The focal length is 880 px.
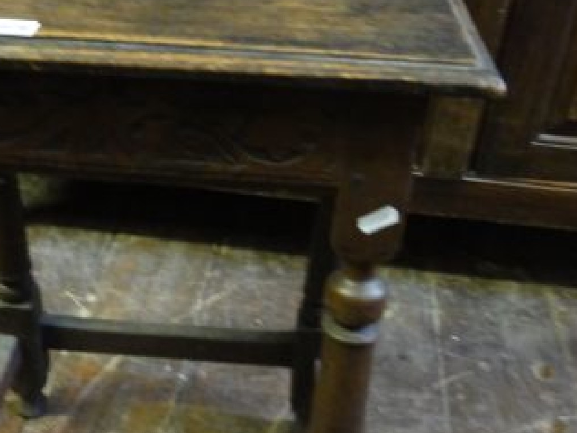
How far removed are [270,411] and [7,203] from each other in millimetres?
543

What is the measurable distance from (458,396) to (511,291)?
0.41 meters

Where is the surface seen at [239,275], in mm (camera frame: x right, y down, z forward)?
(-102, 122, 1810)

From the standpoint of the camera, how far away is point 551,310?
180 centimetres

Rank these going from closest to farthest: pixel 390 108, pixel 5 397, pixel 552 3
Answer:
pixel 390 108 → pixel 5 397 → pixel 552 3

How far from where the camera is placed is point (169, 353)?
1.32 meters

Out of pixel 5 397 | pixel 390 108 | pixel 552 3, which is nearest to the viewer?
pixel 390 108

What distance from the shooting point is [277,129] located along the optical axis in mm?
810

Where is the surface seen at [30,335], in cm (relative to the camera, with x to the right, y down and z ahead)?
(-39, 18, 130)

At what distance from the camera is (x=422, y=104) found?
0.80 m

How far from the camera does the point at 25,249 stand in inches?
50.8

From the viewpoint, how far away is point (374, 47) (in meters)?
0.82

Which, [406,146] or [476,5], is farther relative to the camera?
[476,5]

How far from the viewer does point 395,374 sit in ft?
5.09

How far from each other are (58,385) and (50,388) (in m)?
0.02

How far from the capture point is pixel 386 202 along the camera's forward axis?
2.74ft

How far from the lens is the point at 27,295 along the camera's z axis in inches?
50.0

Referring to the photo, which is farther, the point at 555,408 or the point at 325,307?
the point at 555,408

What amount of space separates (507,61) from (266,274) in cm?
61

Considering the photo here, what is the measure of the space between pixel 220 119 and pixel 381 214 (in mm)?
174

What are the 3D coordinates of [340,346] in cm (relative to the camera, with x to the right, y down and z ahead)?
(5, 13, 90)

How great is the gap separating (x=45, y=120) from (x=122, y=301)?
0.92 meters

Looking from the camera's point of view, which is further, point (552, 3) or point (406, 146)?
point (552, 3)
